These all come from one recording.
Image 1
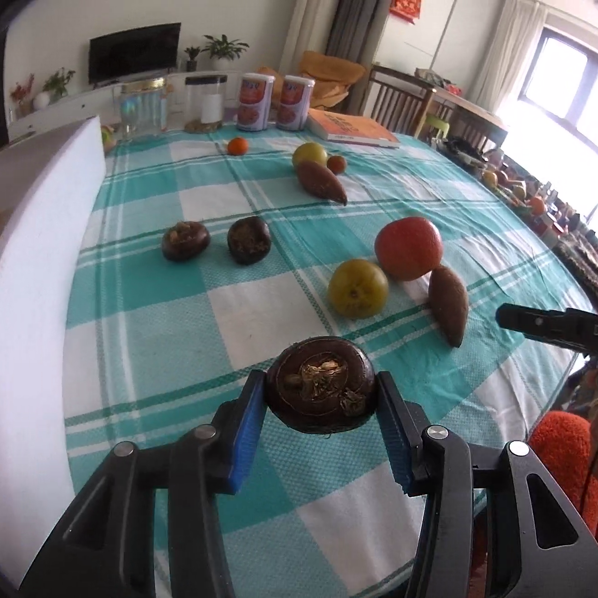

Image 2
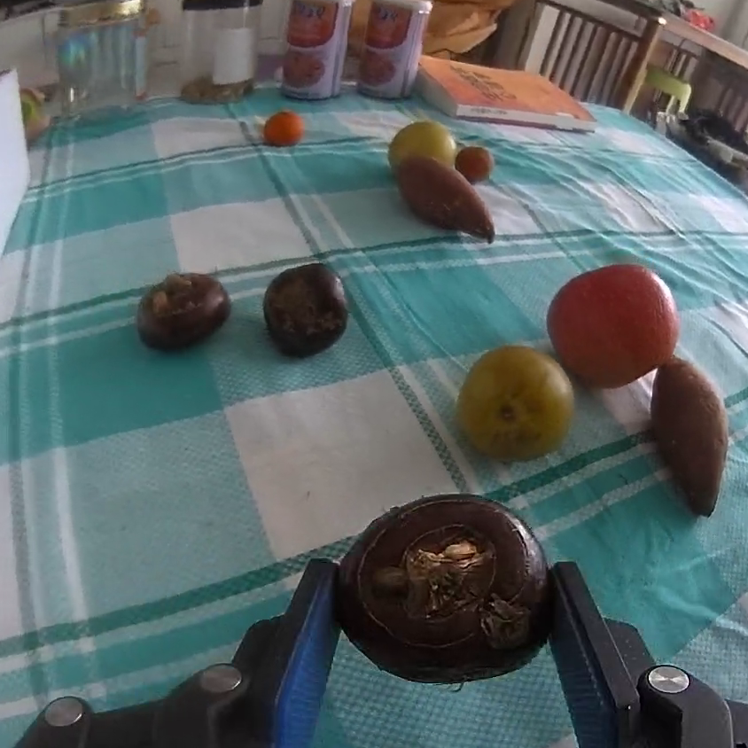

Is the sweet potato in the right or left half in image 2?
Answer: right
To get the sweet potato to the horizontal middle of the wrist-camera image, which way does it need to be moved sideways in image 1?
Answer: left
